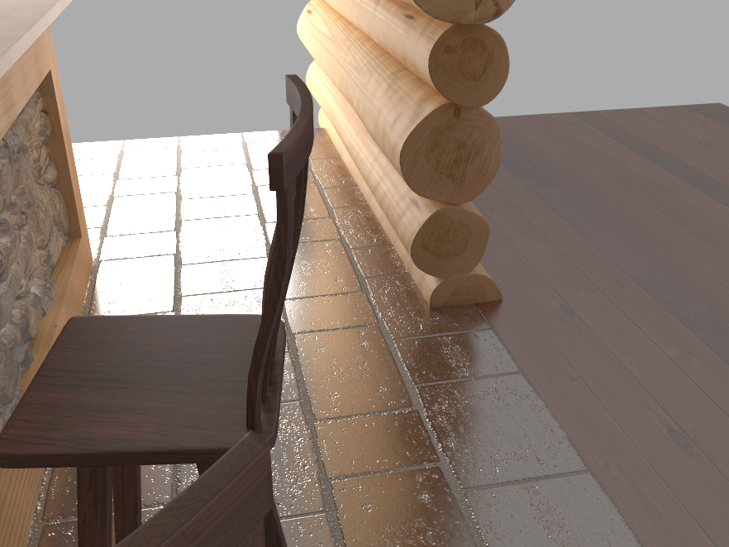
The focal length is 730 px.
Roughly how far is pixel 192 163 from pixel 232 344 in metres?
3.54

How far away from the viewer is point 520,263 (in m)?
3.48

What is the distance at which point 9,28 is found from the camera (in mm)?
1952

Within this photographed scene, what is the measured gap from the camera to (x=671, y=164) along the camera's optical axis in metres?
4.70

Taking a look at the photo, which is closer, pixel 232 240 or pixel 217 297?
pixel 217 297

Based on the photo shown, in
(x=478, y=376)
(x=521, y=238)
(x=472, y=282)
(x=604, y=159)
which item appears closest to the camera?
(x=478, y=376)

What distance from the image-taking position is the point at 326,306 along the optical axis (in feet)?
10.2

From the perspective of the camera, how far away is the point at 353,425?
245cm

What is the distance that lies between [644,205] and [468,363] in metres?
1.92

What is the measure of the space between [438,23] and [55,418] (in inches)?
78.6

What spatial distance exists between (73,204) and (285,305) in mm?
1024

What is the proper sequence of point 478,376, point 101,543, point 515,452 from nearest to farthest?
point 101,543 → point 515,452 → point 478,376

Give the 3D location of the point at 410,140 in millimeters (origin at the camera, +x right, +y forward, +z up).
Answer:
(172, 2738, 500)

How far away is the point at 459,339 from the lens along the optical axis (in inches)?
114

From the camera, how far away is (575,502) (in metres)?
2.16

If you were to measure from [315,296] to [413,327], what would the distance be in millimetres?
481

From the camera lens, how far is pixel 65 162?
306 cm

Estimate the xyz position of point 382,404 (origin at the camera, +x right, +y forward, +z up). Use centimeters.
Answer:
(6, 255, -45)

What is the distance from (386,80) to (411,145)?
0.57 m

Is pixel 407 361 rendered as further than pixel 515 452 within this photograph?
Yes

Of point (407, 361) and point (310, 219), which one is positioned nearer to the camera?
point (407, 361)

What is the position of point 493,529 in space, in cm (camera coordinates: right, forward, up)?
(36, 207, -71)

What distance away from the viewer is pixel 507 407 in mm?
2536
